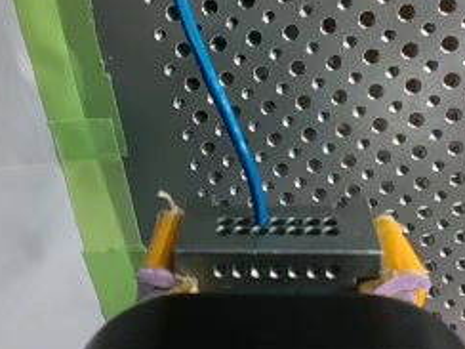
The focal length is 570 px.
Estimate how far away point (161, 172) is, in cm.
34.4
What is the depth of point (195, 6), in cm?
30.0
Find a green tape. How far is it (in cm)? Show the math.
Location: (69, 94)
Opposite edges: (47, 111), (111, 93)
Size in pixels = sqrt((111 - 47)^2 + (111 - 93)^2) = 66 px
Actual size ≈ 3.9 cm
Depth = focal length * actual size / size in pixels = 570 * 3.9 / 66 = 33.7 cm
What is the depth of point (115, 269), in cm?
36.8
